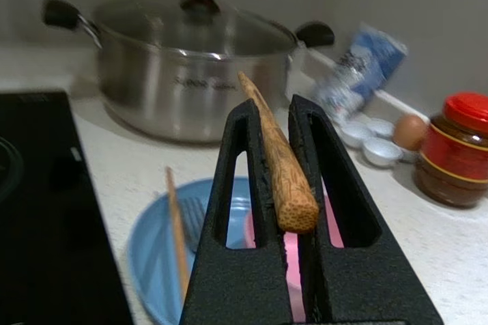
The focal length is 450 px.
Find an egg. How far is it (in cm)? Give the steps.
Position in the image: (411, 128)
Endpoints: (403, 147), (416, 115)
Size in the image = √((416 − 403)² + (147 − 115)²) = 35 px
Real size ≈ 4.4 cm
Depth = focal length × real size / size in the image = 450 × 4.4 / 35 = 56.6 cm
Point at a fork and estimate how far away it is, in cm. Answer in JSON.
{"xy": [192, 209], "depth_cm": 38.6}
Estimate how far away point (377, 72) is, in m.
0.660
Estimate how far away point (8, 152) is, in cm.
44.5
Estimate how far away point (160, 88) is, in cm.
48.1
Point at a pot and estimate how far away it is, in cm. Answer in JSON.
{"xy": [177, 49], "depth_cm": 46.1}
